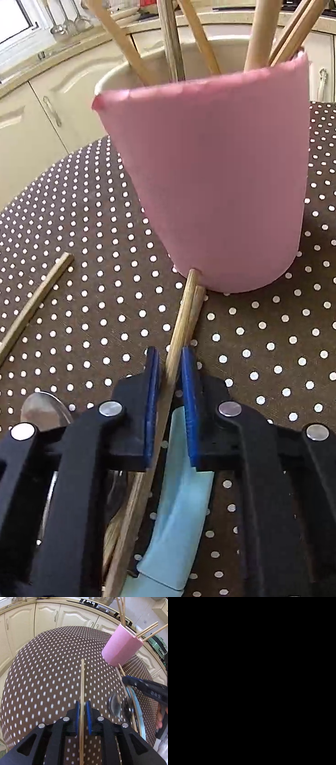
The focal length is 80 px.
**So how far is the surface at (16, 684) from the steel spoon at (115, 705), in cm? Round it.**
21 cm

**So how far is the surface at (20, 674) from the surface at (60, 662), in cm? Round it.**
10 cm

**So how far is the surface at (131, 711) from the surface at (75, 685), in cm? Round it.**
15 cm

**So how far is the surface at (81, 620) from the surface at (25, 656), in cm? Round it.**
71 cm

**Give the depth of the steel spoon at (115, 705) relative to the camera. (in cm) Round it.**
16 cm

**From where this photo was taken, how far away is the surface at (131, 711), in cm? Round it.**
16 cm

